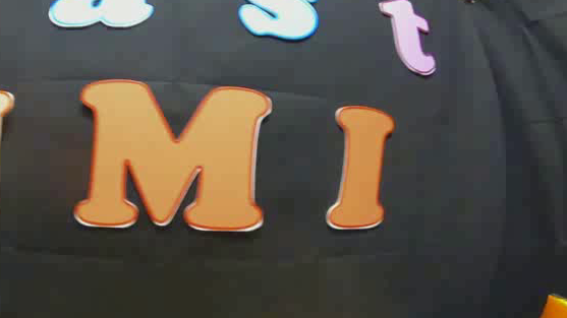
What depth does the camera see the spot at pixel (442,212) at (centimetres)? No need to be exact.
About 64 cm.
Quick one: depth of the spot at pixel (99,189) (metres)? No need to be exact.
Approximately 0.47 m.
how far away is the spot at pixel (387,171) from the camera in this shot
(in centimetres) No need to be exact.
63 cm, roughly.
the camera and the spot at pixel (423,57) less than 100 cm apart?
Yes
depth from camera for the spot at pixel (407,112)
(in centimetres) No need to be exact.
It's 64 cm away.
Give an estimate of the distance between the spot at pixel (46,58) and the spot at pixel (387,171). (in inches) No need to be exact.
It comes to 27 in.
